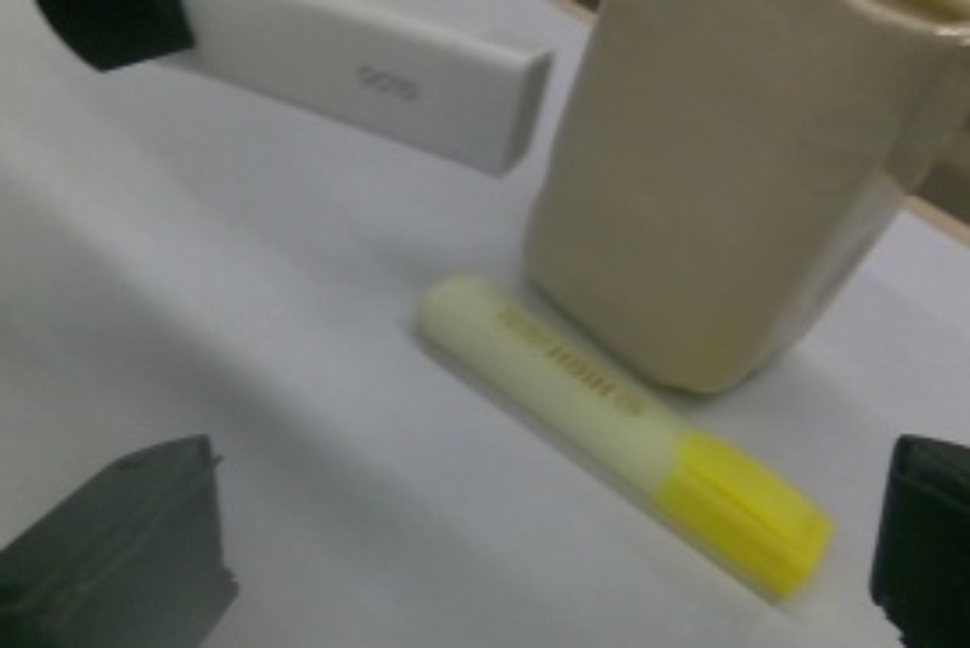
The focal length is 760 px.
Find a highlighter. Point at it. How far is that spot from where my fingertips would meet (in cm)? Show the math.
Where the fingertips would meet: pixel (538, 463), depth ≈ 11.2 cm
Highlighter: pixel (632, 429), depth ≈ 19.0 cm
Ahead = object depth - fingertip depth = 19.0 - 11.2 = 7.8 cm
Right of the fingertips ≈ 2.9 cm
Down from the fingertips ≈ -0.4 cm
Total distance = √(ahead² + right² + down²) = √(7.8² + 2.9² + (-0.4)²) = 8.3 cm
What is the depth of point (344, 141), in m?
0.281
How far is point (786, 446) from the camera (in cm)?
22.3
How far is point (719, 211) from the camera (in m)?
0.182
